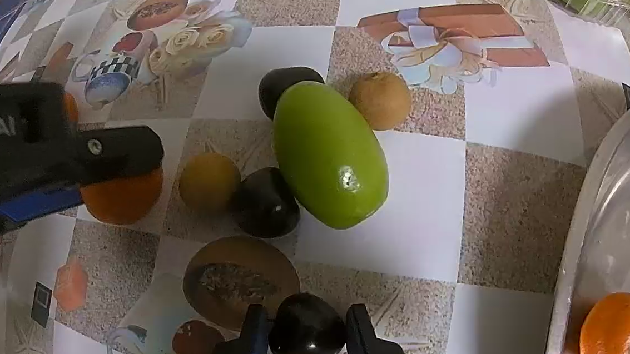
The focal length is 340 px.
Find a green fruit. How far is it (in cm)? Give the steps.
Pixel: (331, 156)
Edges: (284, 178), (369, 127)
Size in the image = sqrt((369 - 284)^2 + (178 - 127)^2) = 99 px
Physical size: about 3.5 cm
Depth = focal length * physical size / size in the image = 340 * 3.5 / 99 = 12.0 cm
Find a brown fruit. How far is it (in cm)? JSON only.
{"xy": [380, 96], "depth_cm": 12.5}
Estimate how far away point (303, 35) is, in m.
0.163
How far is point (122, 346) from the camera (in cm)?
14.5
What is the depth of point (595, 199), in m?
0.090
